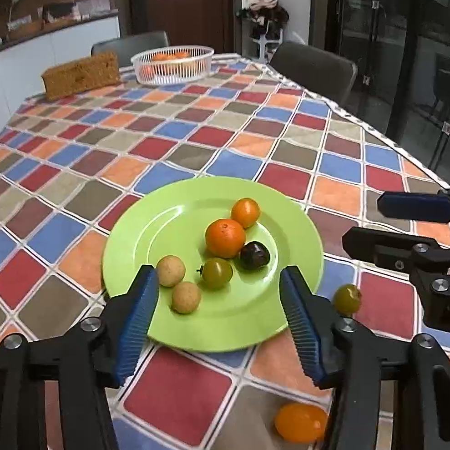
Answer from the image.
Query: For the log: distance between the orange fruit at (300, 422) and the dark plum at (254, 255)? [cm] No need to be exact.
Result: around 15 cm
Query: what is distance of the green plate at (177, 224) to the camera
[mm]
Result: around 314 mm
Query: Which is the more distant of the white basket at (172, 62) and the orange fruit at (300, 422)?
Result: the white basket
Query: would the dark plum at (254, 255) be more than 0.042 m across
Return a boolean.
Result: false
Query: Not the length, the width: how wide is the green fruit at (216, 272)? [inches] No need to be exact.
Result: around 1 in
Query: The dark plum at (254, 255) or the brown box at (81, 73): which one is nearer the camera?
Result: the dark plum
